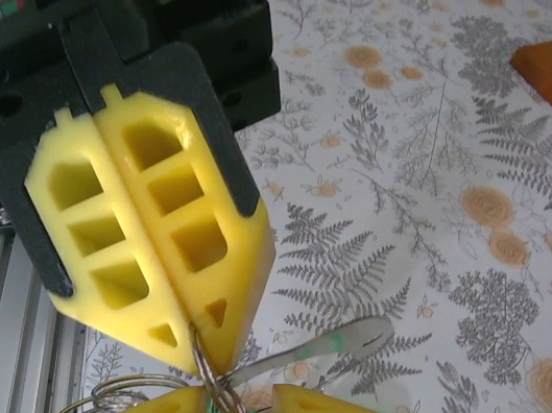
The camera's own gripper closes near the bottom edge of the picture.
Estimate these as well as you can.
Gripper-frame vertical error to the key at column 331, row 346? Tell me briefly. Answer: You'd move 102 millimetres down.
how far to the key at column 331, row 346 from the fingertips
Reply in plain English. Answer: Straight-line range from the fingertips to the key at column 331, row 346: 191 millimetres.
